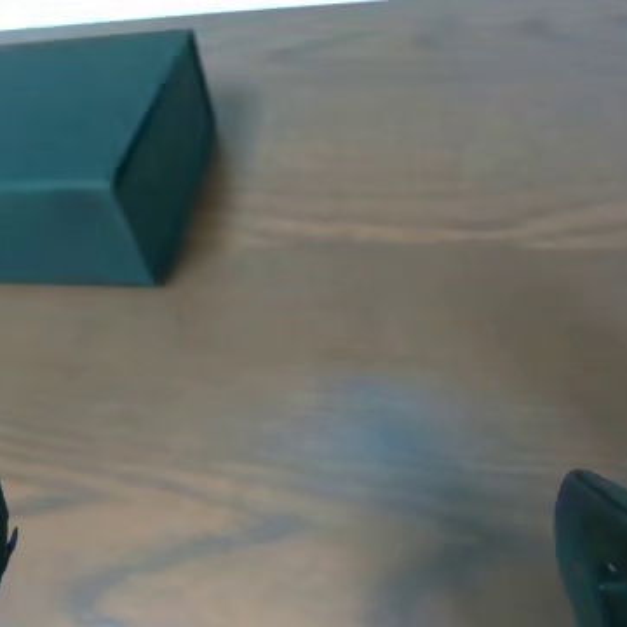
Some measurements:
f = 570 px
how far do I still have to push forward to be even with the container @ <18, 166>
0.243 m
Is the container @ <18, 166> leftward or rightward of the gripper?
left
